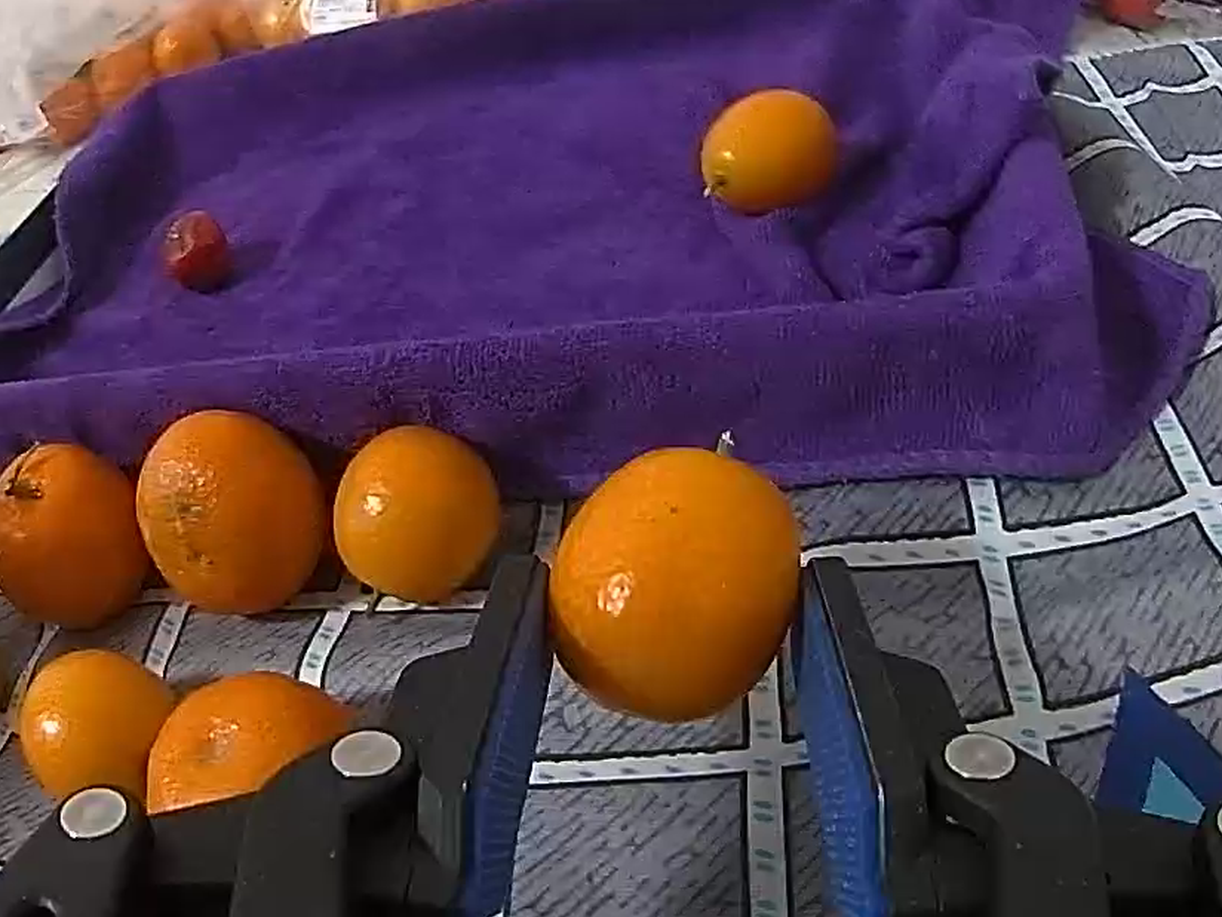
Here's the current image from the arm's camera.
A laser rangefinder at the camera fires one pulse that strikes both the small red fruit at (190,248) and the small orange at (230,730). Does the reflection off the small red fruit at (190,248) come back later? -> yes
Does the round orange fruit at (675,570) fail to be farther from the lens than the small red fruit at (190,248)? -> yes
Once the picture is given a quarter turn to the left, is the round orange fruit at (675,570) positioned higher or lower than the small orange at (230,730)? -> higher
